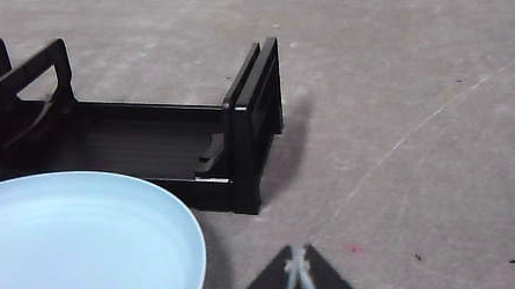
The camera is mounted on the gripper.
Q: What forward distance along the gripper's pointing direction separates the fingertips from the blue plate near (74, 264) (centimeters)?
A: 14.9 cm
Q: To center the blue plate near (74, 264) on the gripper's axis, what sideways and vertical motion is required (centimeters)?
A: left: 13.1 cm / down: 9.7 cm
